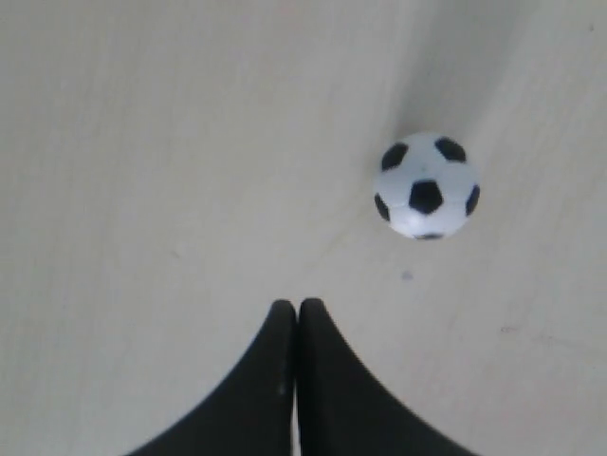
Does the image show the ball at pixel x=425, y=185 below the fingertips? No.
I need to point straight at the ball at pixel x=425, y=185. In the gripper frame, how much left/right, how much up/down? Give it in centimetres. The gripper should go 3.8 centimetres to the right and 2.9 centimetres up.
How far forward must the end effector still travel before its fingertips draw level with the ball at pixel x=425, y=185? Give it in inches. 1.3 inches.
